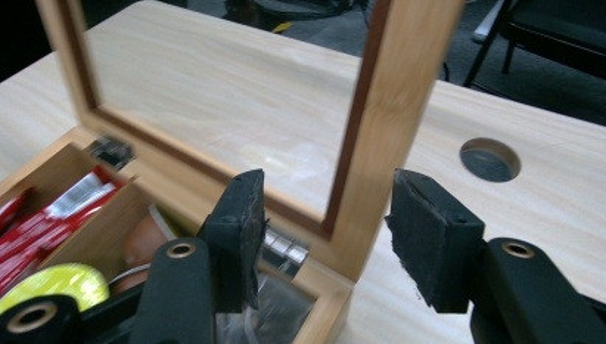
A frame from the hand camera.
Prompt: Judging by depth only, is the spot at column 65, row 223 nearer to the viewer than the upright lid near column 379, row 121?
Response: no

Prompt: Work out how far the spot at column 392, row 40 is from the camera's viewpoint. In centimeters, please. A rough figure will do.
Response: 10 centimeters

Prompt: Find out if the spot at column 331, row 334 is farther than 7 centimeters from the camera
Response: yes

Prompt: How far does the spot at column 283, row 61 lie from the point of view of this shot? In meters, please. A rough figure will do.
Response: 0.39 meters

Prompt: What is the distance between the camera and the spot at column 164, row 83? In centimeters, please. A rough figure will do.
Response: 38 centimeters

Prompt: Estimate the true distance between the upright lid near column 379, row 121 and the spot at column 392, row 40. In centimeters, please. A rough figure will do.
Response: 3 centimeters

